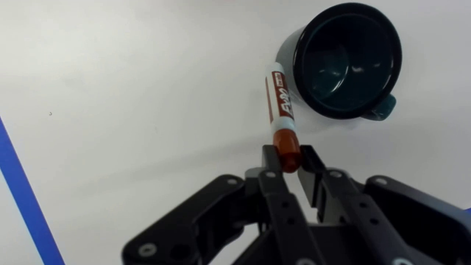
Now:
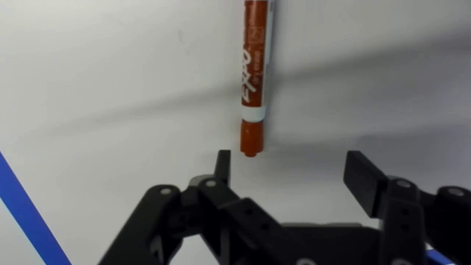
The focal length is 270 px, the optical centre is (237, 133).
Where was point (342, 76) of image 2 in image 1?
[246, 147]
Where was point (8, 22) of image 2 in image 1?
[59, 127]
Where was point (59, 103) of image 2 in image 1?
[82, 171]
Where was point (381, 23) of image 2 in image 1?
[261, 120]
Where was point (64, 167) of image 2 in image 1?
[80, 211]
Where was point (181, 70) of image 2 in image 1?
[156, 148]
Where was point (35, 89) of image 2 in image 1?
[69, 163]
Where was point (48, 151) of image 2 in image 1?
[70, 201]
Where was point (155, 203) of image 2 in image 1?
on the gripper
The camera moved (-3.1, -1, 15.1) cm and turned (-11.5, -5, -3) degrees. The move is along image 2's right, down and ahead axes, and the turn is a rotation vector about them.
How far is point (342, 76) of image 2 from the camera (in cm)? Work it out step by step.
Match in image 1: (246, 147)
Lens distortion: small
With the camera's turn undone = (246, 147) rotated by (11.5, 5, 3) degrees = (271, 93)
Disparity in x = 271 - 342 = -71 px
Pixels from centre = 271 - 237 = 34 px
Depth = (focal length * move right - pixels from centre * move ahead) / disparity = (270 * (-3.1) - 34 * 15.1) / (-71) = (-837 - 513.4) / (-71) = -1350.4 / (-71) = 19.0 cm
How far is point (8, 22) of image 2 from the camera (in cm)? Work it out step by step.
Match in image 1: (59, 127)
Lens distortion: small
With the camera's turn undone = (59, 127) rotated by (11.5, 5, 3) degrees = (89, 65)
Disparity in x = 89 - 8 = 81 px
Pixels from centre = 89 - 237 = -148 px
Depth = (focal length * move right - pixels from centre * move ahead) / disparity = (270 * (-3.1) - (-148) * 15.1) / 81 = (-837 - (-2234.8)) / 81 = 1397.8 / 81 = 17.3 cm
